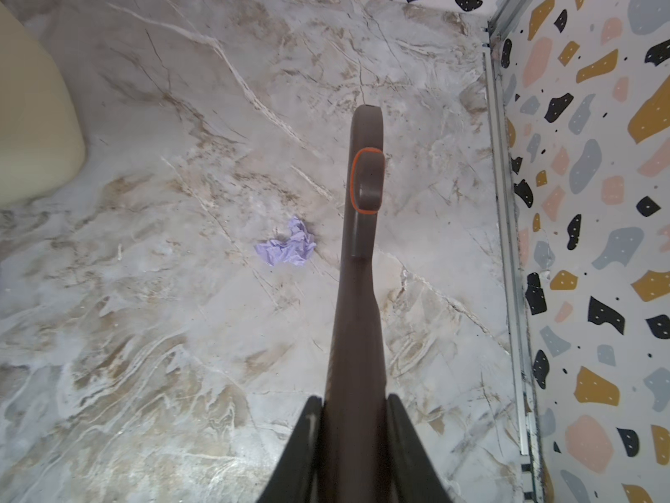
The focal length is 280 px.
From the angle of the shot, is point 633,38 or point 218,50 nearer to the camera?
point 633,38

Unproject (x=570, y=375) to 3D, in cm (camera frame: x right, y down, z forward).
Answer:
(30.6, 15.0, 34.7)

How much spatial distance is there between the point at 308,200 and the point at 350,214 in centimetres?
23.7

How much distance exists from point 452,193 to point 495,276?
0.12m

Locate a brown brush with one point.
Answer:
[359, 261]

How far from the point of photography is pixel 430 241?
37.8cm

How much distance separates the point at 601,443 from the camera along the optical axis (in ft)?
1.01

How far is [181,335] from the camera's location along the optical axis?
333 millimetres

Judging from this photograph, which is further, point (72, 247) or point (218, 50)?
point (218, 50)

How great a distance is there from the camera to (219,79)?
15.57 inches

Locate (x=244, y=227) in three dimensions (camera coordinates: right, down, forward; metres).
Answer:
(-0.112, -0.028, 0.361)

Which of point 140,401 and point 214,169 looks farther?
point 214,169

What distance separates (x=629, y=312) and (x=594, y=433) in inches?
5.65

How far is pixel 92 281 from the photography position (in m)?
0.34

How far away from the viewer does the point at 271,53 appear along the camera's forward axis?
0.41 metres

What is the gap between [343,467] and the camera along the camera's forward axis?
0.07 metres

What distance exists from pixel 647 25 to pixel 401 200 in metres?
0.31

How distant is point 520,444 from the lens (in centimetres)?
34.6
